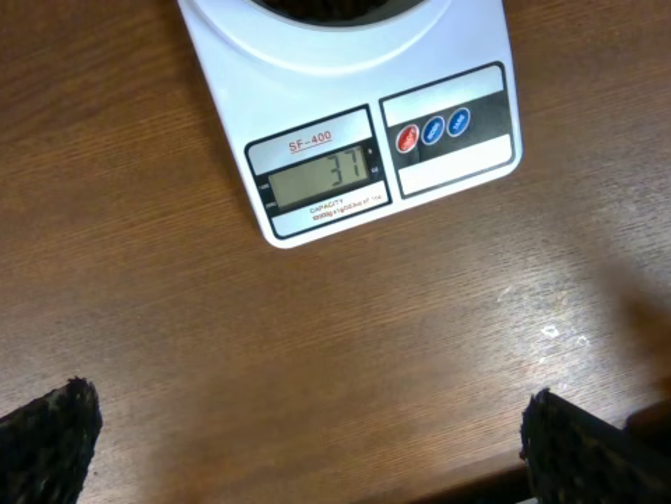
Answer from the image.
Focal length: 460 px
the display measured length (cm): 5.1
